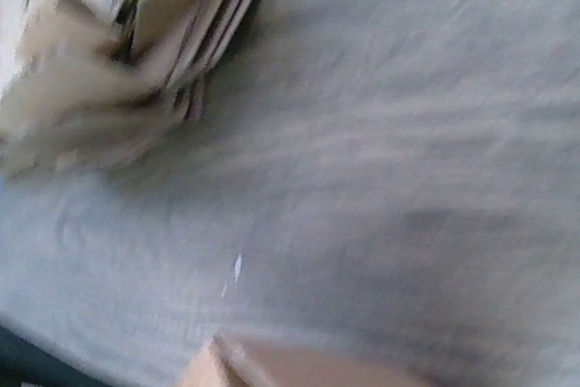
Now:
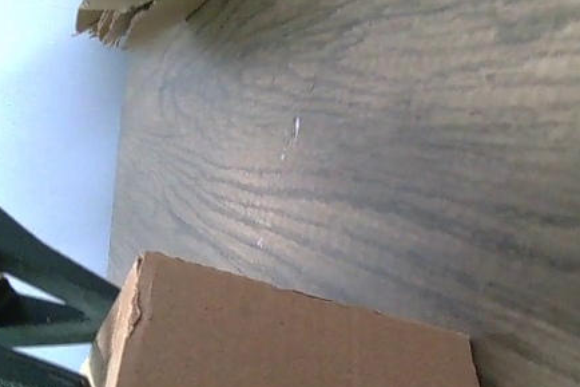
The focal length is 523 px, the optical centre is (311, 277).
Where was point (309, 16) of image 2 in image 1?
[241, 182]
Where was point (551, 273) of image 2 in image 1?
[464, 362]
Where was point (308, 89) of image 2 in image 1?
[246, 236]
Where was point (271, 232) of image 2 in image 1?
hidden
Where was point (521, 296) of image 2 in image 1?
[447, 379]
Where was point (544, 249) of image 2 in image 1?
[457, 347]
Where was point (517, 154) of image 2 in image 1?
[430, 288]
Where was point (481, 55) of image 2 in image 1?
[395, 225]
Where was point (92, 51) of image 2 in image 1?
out of view
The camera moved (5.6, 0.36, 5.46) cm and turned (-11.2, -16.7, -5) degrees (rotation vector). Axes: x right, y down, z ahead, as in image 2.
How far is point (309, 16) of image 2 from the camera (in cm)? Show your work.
In image 1: (241, 182)
Lens distortion: small
With the camera's turn undone = (241, 182) rotated by (11.2, 16.7, 5) degrees = (409, 70)
Shift in x = 409 - 309 = 100 px
Pixels from centre = 409 - 311 = 98 px
Depth = (focal length * move right - pixels from centre * move ahead) / shift = (523 * 5.6 - 98 * 5.46) / 100 = (2928.8 - 535.08) / 100 = 2393.72 / 100 = 23.9 cm
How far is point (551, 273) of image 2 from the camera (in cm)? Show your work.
In image 1: (464, 362)
Lens distortion: small
With the camera's turn undone = (464, 362) rotated by (11.2, 16.7, 5) degrees = (642, 285)
Shift in x = 642 - 551 = 91 px
Pixels from centre = 642 - 311 = 331 px
Depth = (focal length * move right - pixels from centre * move ahead) / shift = (523 * 5.6 - 331 * 5.46) / 91 = (2928.8 - 1807.26) / 91 = 1121.54 / 91 = 12.3 cm
